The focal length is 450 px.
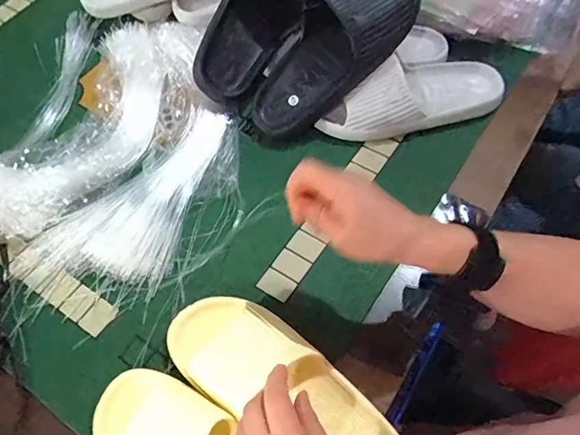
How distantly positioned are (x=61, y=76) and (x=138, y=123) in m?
0.181

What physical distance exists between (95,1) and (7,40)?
0.165m

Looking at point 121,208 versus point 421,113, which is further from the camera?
point 421,113

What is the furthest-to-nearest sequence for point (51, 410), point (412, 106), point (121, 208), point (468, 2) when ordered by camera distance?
point (468, 2) → point (412, 106) → point (121, 208) → point (51, 410)

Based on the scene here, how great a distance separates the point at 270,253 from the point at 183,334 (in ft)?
0.436

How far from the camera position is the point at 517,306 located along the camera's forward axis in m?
0.441

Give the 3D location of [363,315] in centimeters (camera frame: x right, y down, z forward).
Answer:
(8.1, 11.1, 50.6)

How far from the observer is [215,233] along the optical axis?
21.07 inches

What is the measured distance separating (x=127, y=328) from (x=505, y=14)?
66.2cm

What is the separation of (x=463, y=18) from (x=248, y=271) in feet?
1.608

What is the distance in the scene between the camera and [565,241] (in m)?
0.430

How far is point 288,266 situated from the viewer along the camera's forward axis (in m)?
0.534

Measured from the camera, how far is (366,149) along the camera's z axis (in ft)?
2.054

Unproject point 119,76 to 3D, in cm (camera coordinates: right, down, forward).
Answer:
(-24.5, -19.8, 65.7)

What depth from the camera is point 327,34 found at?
0.597 m

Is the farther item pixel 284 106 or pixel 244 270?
pixel 284 106

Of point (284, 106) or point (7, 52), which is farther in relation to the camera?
point (7, 52)

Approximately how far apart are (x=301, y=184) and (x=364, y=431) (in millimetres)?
241

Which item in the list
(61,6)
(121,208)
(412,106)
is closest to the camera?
(121,208)

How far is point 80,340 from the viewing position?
1.582ft

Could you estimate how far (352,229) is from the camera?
1.273 ft

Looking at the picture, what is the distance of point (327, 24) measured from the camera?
1.944 ft

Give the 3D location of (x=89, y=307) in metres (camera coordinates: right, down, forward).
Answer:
(-0.230, 0.104, 0.502)
